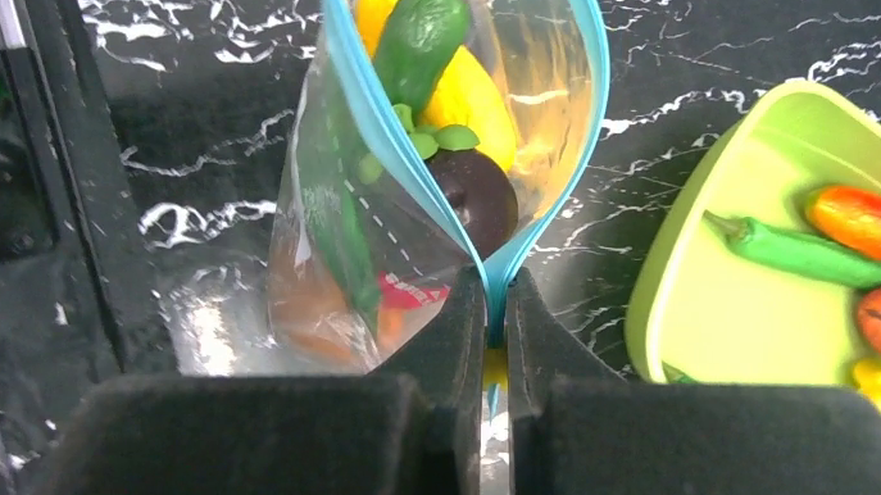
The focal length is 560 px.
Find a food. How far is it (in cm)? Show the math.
Pixel: (853, 214)
Edge pixels: (854, 248), (880, 196)
Size in pixels = √((880 − 854)² + (248 − 196)²) = 58 px
Real size ≈ 4.8 cm
Distance = focal length × real size / size in pixels = 560 × 4.8 / 58 = 46.3 cm
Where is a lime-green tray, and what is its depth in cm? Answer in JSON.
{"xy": [732, 321], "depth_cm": 46.2}
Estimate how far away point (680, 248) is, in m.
0.366
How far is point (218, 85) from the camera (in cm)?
36.8
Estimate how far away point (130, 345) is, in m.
0.341
